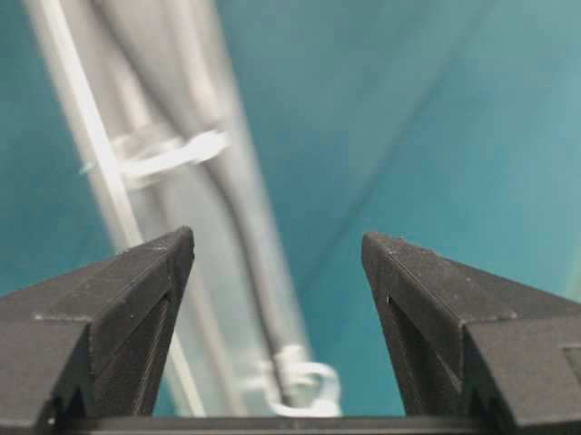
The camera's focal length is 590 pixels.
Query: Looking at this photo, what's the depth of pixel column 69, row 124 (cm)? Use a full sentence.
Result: The camera is separated from pixel column 69, row 124 by 23.8 cm.
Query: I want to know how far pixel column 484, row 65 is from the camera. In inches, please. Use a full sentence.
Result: The range from the camera to pixel column 484, row 65 is 14.9 in.
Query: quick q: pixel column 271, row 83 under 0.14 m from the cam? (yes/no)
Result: no
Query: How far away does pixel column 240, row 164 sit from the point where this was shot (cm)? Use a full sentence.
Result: The distance between the lens and pixel column 240, row 164 is 26.9 cm.
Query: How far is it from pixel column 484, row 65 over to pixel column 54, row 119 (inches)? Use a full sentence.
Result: In the real scene, pixel column 484, row 65 and pixel column 54, row 119 are separated by 10.6 in, point to point.
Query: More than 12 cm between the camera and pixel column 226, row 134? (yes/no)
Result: yes
